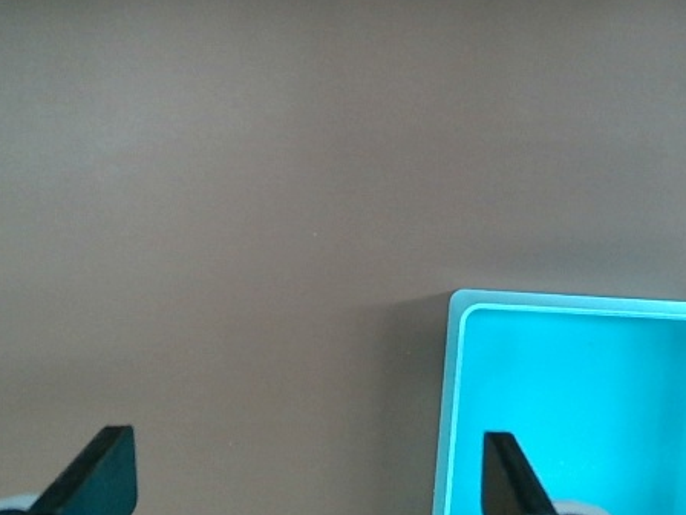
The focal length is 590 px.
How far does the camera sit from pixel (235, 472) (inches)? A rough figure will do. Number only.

21

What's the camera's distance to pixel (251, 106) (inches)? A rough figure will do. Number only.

20

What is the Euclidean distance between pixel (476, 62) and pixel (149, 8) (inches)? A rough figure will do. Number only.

11

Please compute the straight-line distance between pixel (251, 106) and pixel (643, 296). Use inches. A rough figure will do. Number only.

15

